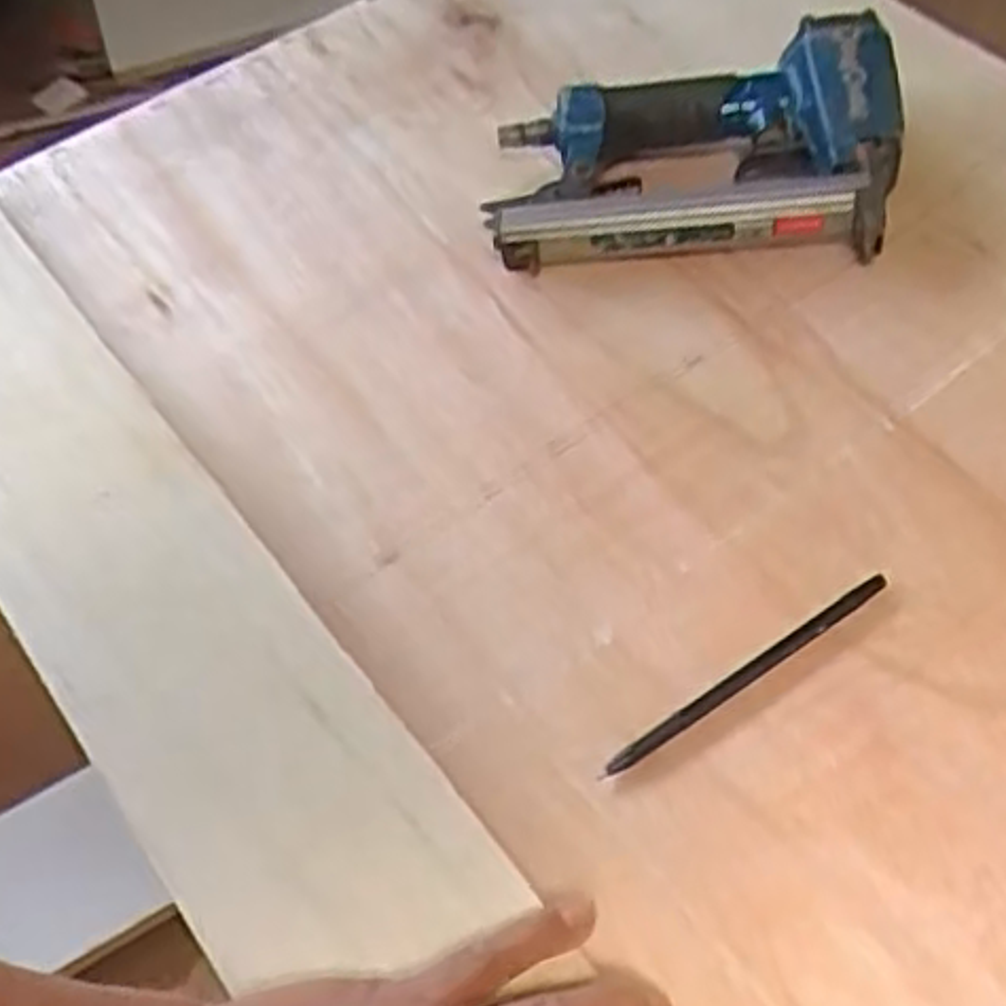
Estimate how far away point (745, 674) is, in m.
0.46
